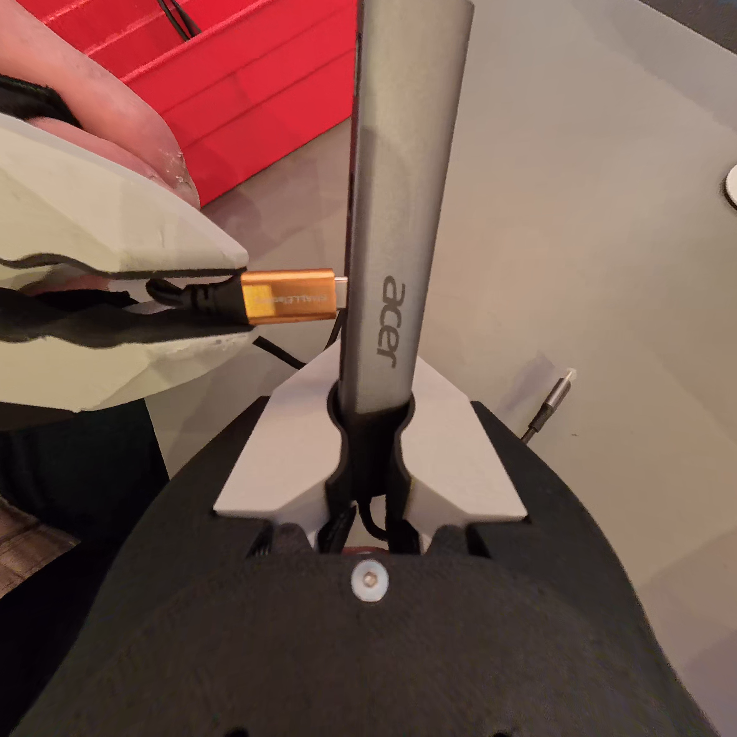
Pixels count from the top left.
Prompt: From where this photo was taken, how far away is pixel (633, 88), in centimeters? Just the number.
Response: 27.1

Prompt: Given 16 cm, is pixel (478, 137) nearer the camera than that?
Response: No

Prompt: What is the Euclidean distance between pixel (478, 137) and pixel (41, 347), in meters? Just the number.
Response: 0.337

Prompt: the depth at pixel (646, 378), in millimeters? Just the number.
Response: 199

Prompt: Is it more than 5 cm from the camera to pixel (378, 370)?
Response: Yes

